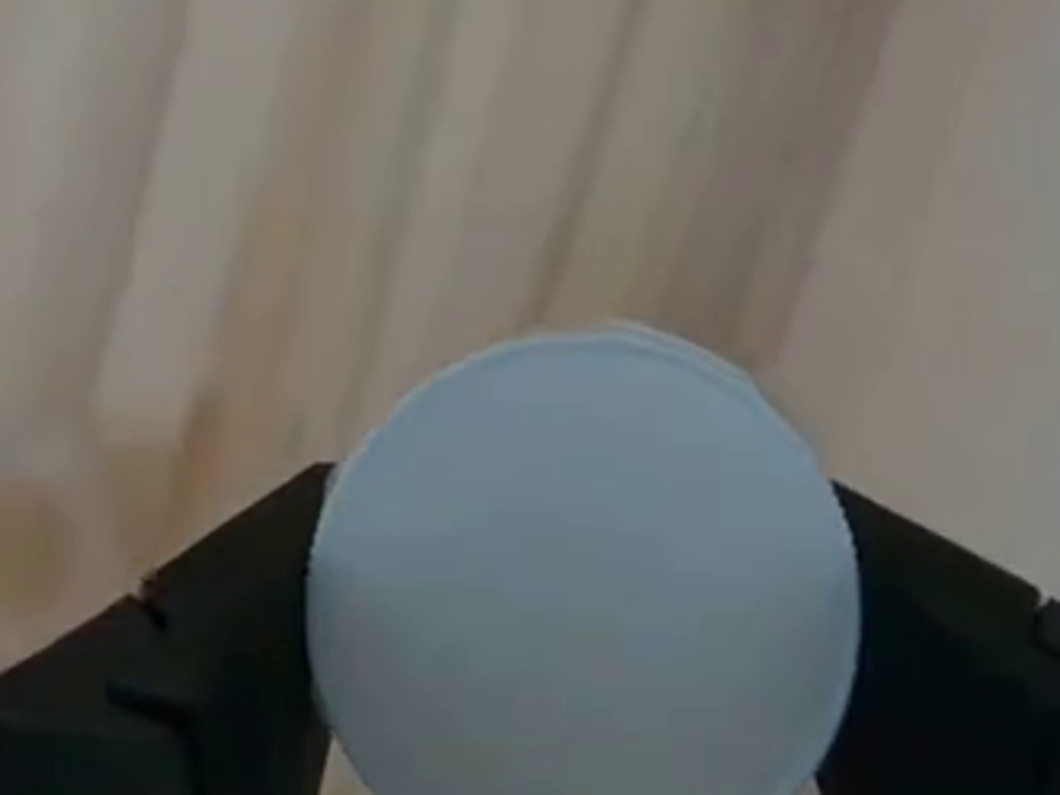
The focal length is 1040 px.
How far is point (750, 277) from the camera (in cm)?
21.2
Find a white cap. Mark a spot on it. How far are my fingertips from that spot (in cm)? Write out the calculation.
Where the fingertips would meet: pixel (568, 525), depth ~ 11.0 cm
White cap: pixel (587, 597), depth ~ 7.9 cm
Forward = object depth - fingertip depth = 7.9 - 11.0 = -3.1 cm
Right of the fingertips ~ -0.1 cm
Down from the fingertips ~ 0.0 cm
Distance = sqrt(forward**2 + right**2 + down**2) = sqrt((-3.1)**2 + (-0.1)**2 + 0.0**2) = 3.1 cm
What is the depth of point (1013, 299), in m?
0.206
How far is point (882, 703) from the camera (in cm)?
7.8
